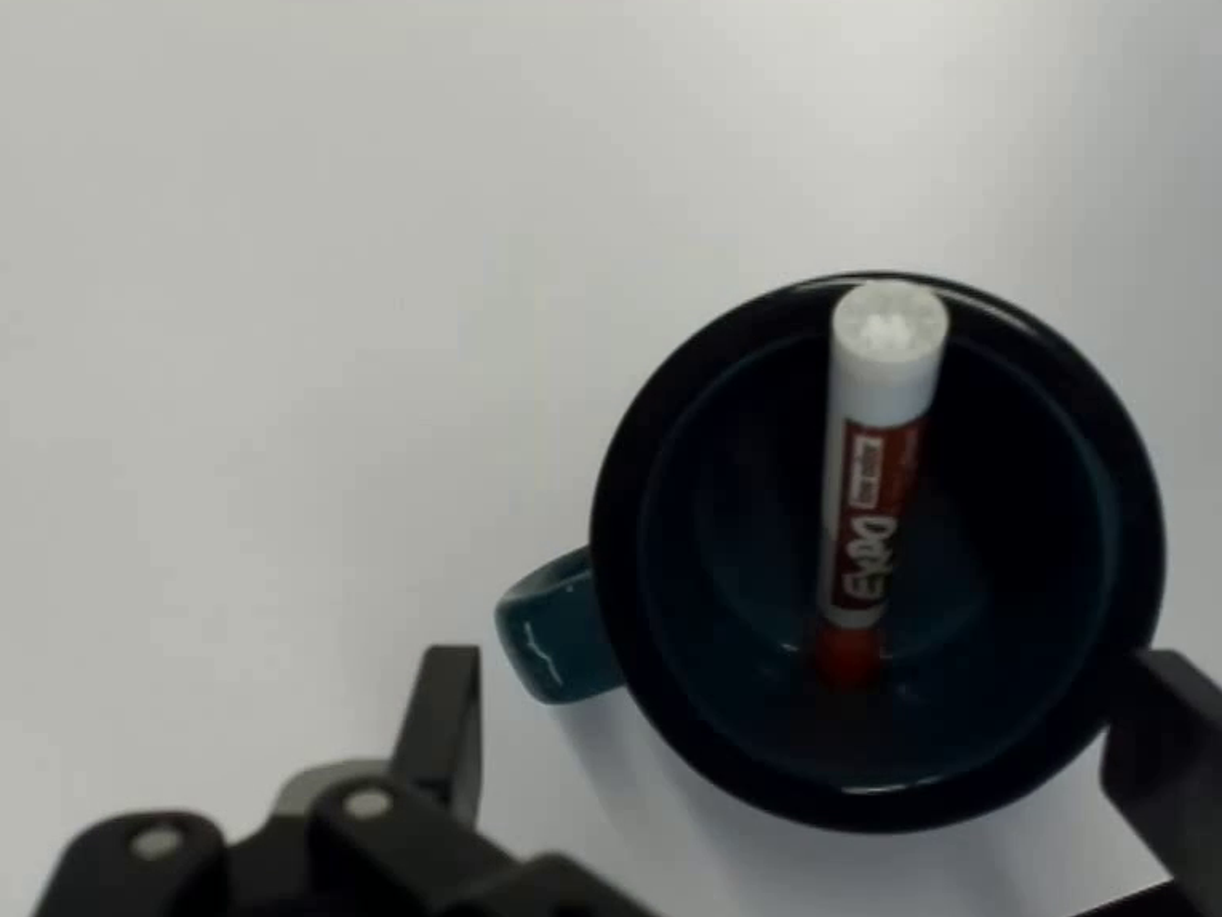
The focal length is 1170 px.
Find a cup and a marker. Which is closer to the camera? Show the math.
Cup: pixel (669, 612), depth ≈ 23.5 cm
Marker: pixel (890, 319), depth ≈ 19.4 cm
Compare the depths: 19.4 < 23.5
Answer: marker
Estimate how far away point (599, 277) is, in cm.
30.2
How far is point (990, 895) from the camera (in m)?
0.306
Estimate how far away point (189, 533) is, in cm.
33.6
